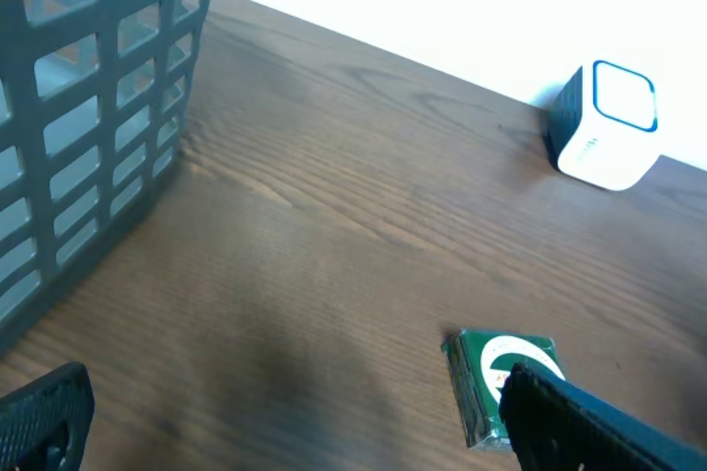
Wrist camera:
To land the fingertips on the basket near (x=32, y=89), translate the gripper 7 centimeters left, 6 centimeters up and 5 centimeters forward.
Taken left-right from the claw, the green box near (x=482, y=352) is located 11 centimeters right.
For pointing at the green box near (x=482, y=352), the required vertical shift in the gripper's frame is down.
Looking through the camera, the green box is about 25 centimeters away.
